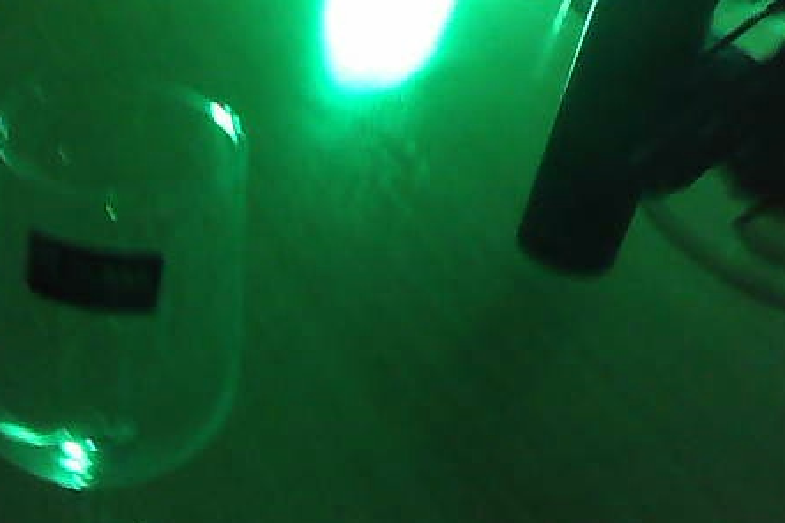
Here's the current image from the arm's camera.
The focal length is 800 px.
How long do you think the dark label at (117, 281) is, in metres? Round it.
0.03 metres
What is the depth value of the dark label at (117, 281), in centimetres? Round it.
18 centimetres
